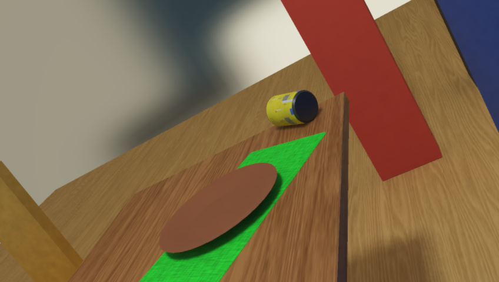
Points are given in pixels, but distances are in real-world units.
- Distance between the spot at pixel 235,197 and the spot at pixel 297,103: 265 millimetres
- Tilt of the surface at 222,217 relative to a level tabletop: 0°
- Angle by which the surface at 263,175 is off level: 21°
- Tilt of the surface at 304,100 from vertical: 0°
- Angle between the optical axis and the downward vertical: 74°
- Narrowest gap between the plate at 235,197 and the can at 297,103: 155 millimetres
